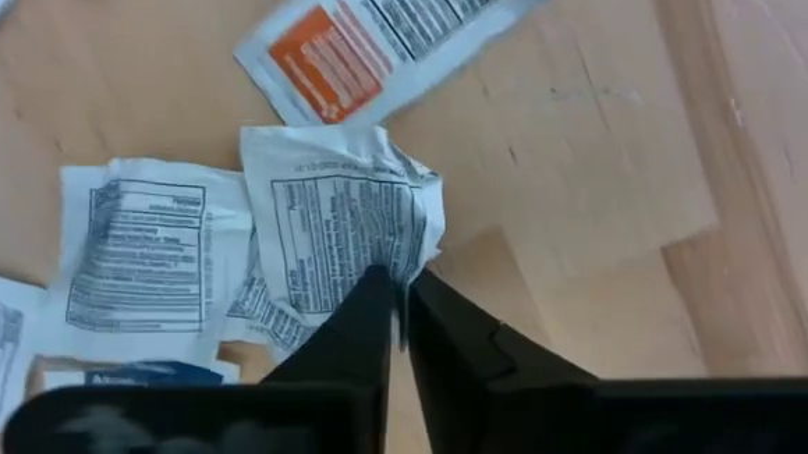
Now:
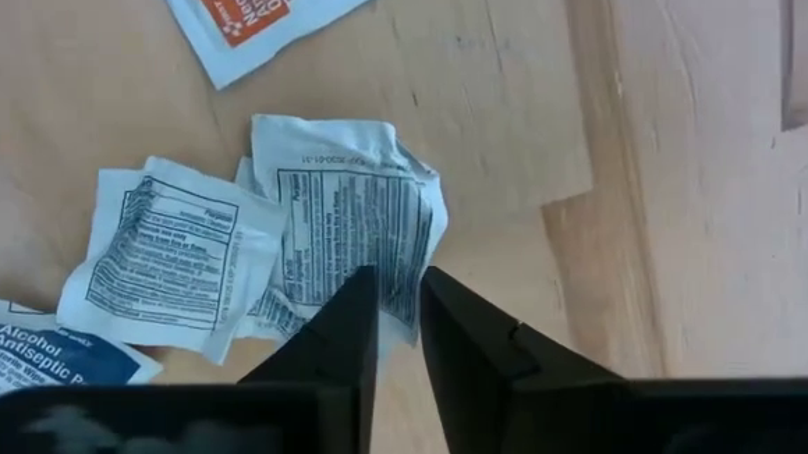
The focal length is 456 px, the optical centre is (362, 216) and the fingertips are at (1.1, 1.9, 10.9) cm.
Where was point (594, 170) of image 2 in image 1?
[718, 206]
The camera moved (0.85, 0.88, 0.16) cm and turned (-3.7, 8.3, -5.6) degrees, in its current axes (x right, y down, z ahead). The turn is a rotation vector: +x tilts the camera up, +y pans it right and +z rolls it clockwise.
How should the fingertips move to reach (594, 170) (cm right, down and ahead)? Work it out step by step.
In image 1: (718, 206)
Lens distortion: small
With the camera's turn undone = (718, 206) rotated by (3.7, -8.3, 5.6) degrees = (623, 207)
Parallax in y = 207 - 170 = 37 px
Pixels from centre = 207 - 216 = -9 px
Depth = (focal length * move down - pixels from centre * move ahead) / parallax = (456 * 0.88 - (-9) * 0.16) / 37 = (401.28 - (-1.44)) / 37 = 402.72 / 37 = 10.9 cm
Right of the camera = (x - centre x) * depth / focal length = (594 - 362) * 10.9 / 456 = 5.5 cm
Down from the camera = (y - centre y) * depth / focal length = (170 - 216) * 10.9 / 456 = -1.1 cm
From the fingertips = (right, down, depth) - fingertips = (5.5, -1.1, 10.9) - (1.1, 1.9, 10.9) = (4.4, -3.0, 0.0) cm
Between the fingers? no
